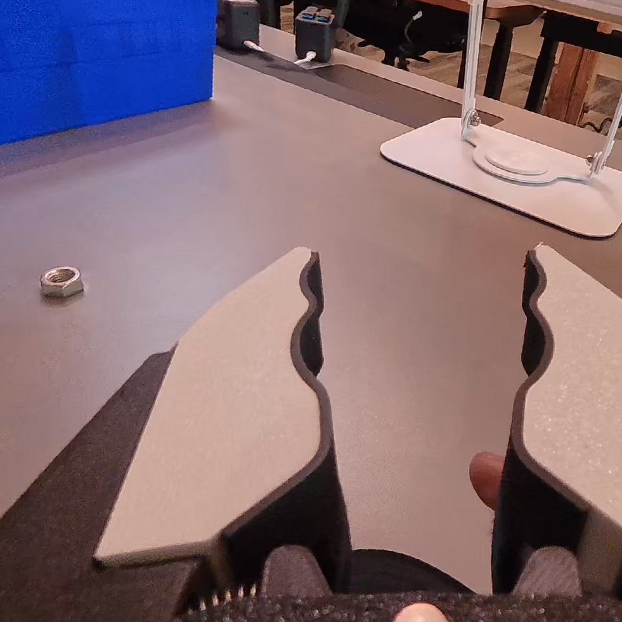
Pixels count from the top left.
Query: Is the nut at (62, 281) further back in the scene than the table at (414, 203)? (yes/no)
Result: No
